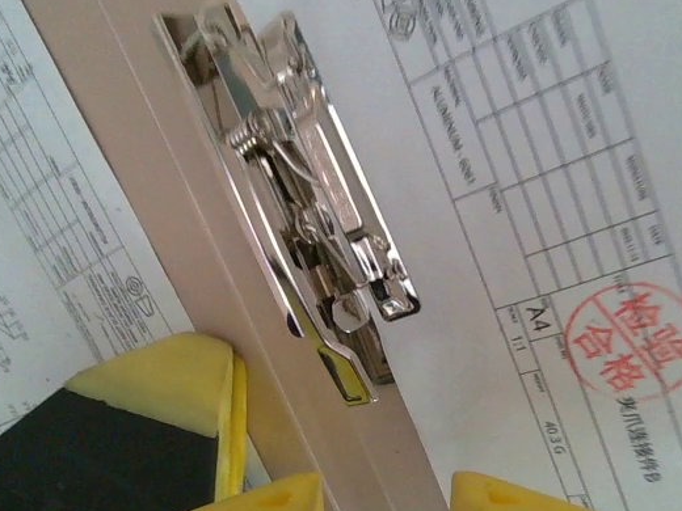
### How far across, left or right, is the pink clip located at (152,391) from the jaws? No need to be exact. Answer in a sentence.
This photo doesn't show any pink clip.

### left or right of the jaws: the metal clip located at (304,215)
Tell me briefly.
Left, I think.

